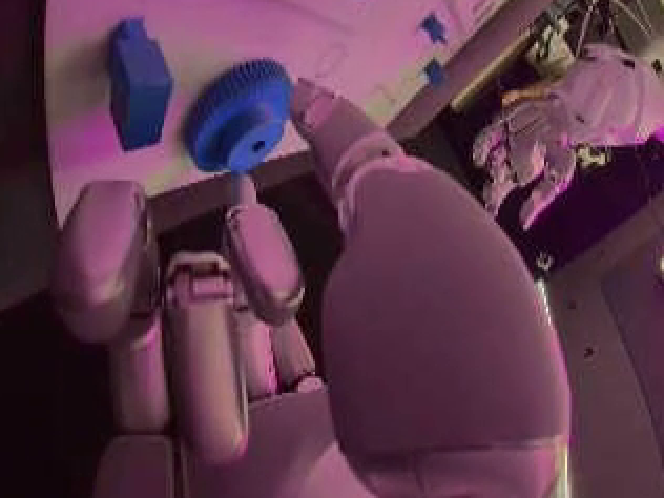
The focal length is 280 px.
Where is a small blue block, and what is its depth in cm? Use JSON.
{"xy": [139, 78], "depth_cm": 5.7}
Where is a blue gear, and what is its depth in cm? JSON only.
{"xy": [238, 112], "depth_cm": 12.0}
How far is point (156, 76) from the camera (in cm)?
6.1
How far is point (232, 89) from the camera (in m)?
0.111
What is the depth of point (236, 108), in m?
0.117
